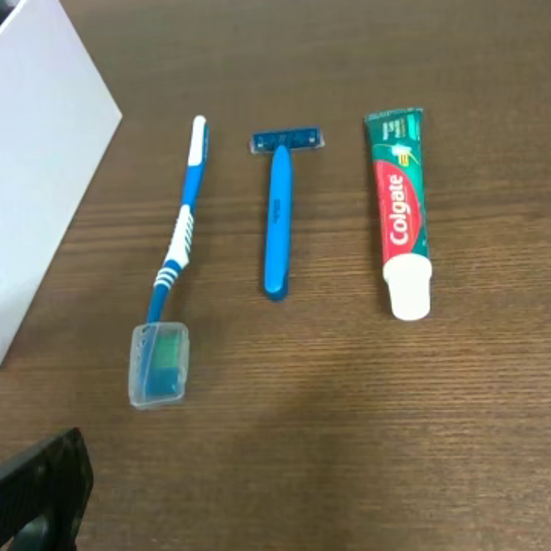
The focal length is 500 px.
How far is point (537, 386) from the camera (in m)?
0.201
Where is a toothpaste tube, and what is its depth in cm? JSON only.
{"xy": [391, 127], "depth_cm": 28.3}
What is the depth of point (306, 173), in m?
0.288
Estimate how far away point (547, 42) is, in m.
0.333
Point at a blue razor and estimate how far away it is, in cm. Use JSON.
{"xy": [279, 143], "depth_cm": 29.9}
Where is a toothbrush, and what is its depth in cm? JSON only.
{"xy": [176, 257], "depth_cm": 24.9}
